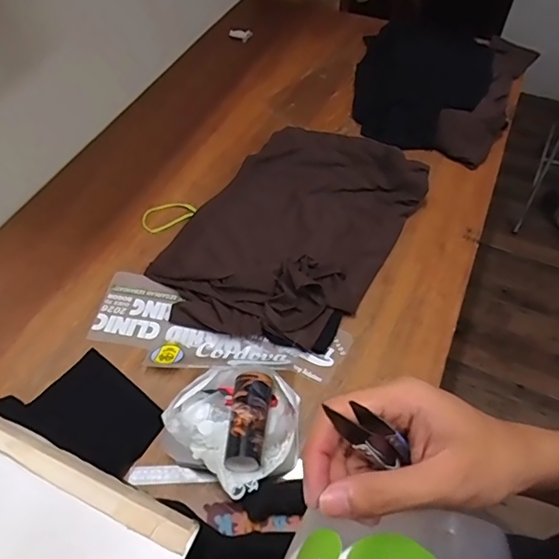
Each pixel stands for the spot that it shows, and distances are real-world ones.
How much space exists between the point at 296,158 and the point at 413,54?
0.453m

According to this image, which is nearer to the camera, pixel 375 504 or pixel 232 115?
pixel 375 504

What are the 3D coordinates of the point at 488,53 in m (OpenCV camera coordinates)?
(0.554, -0.599, 1.298)

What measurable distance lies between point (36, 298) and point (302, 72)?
864 mm

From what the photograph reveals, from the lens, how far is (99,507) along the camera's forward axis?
1.750 ft

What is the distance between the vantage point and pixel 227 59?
4.526ft

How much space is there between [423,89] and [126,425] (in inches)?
38.22

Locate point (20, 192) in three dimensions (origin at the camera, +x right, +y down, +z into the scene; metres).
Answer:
(-0.592, -0.200, 1.117)

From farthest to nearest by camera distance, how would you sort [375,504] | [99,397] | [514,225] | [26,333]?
1. [514,225]
2. [26,333]
3. [99,397]
4. [375,504]

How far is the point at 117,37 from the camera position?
4.126 ft

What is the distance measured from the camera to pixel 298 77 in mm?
1288

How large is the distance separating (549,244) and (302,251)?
1.466 m

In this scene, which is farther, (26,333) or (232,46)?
(232,46)

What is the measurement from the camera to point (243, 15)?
147.7cm

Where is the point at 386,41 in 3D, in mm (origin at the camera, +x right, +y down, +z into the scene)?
(266, -591, 1214)

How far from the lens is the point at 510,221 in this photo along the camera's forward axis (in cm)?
201.9

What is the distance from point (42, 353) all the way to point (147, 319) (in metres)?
0.184

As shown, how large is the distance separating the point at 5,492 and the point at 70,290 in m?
0.436

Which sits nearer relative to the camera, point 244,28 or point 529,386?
point 244,28

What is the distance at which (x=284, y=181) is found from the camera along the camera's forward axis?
39.95 inches

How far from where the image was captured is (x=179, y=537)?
1.711 ft

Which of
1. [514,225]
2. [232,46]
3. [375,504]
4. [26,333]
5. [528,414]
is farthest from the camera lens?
[514,225]

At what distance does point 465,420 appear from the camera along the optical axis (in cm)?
25.3
